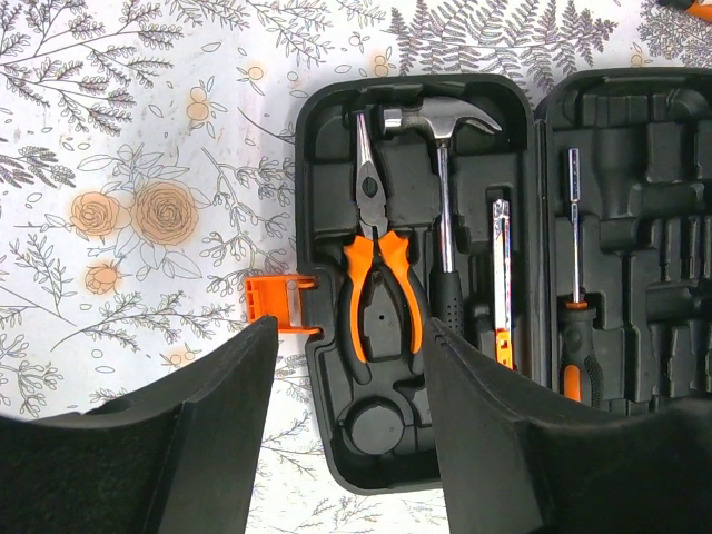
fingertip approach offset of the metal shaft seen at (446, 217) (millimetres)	114
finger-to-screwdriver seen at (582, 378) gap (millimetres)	209
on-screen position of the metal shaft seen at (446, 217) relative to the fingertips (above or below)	above
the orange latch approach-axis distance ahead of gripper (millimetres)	80
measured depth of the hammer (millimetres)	256
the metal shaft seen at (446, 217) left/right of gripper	right
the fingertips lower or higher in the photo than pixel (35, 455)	higher
